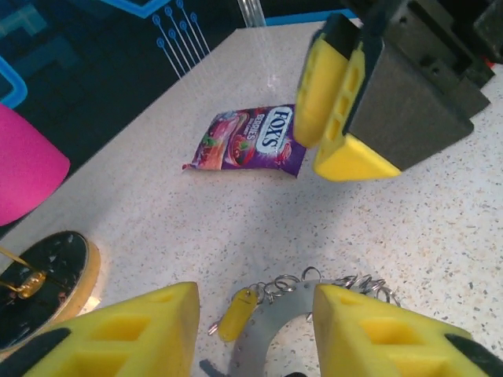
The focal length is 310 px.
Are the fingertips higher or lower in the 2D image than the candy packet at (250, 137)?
lower
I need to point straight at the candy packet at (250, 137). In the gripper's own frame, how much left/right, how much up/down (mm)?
left: 9, down: 50
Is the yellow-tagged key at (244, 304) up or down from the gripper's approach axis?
down
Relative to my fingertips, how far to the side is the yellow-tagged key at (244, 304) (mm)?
left: 11
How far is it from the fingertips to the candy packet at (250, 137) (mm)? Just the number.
323
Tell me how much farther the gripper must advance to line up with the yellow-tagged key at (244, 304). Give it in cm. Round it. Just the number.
13
